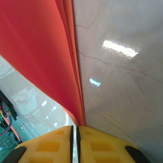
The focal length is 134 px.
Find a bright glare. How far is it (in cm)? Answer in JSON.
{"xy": [120, 48], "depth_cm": 4.4}
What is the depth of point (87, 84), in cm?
6.7
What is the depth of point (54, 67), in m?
0.07
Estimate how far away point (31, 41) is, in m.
0.07
